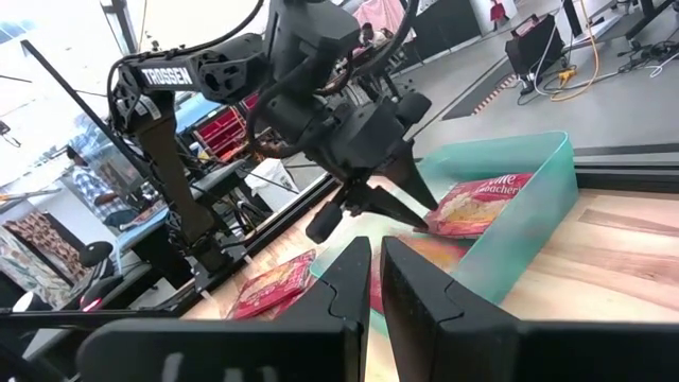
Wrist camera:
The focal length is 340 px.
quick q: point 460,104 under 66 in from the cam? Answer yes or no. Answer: No
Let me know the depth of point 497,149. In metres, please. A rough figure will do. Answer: 0.41 m
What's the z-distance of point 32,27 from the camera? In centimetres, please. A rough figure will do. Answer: 357 cm
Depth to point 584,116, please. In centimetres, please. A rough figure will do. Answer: 235 cm
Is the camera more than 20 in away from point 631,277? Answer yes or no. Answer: No
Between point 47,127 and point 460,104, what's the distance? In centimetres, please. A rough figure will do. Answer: 468 cm
